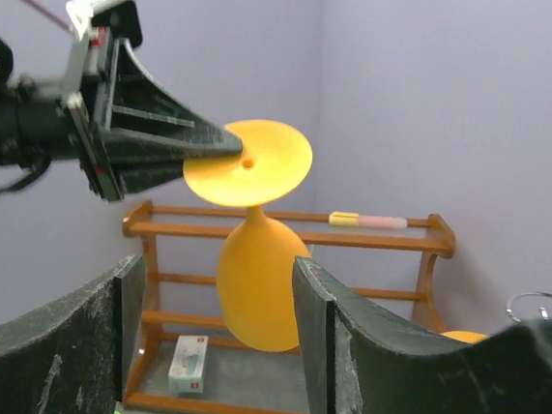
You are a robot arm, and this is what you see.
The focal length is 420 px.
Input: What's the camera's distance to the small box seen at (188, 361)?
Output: 70.1 centimeters.
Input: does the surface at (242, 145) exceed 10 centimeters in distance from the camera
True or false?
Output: True.
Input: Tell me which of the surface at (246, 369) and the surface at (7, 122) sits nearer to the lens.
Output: The surface at (7, 122).
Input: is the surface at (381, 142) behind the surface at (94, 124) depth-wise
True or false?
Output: True.
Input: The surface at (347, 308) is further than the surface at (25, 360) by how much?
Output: 3.3 centimeters.
